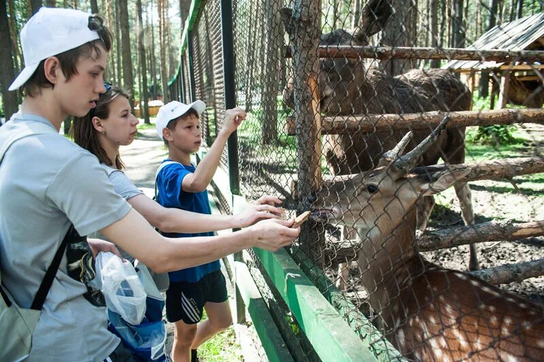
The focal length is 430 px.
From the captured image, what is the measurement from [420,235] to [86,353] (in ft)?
8.28

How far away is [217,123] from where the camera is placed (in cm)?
650

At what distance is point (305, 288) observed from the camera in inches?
85.8

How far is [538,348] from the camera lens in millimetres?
2041

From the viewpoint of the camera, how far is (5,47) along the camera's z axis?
10164mm

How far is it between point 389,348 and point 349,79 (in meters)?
3.16

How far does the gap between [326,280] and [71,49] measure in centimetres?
171

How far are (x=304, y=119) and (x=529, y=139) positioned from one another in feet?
39.2

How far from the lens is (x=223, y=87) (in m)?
4.64

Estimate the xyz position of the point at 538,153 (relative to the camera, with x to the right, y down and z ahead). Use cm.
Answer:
(76, -8, 122)

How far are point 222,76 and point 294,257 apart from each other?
298 cm

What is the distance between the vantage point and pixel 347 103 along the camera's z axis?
173 inches

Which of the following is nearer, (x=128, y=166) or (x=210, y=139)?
(x=210, y=139)

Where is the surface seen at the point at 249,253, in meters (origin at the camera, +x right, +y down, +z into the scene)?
(-0.22, 0.69, 4.07)

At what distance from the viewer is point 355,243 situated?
3.50m

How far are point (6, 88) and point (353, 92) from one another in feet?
29.6

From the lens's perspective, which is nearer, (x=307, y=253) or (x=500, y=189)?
(x=307, y=253)

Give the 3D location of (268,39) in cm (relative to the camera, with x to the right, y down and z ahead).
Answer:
(-2, -111, 334)

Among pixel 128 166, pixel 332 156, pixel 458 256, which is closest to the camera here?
pixel 332 156

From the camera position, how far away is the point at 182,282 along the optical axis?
324 cm

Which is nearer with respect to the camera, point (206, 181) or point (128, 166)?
point (206, 181)

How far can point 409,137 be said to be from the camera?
279 centimetres

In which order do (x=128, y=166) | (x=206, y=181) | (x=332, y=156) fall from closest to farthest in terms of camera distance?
(x=206, y=181)
(x=332, y=156)
(x=128, y=166)
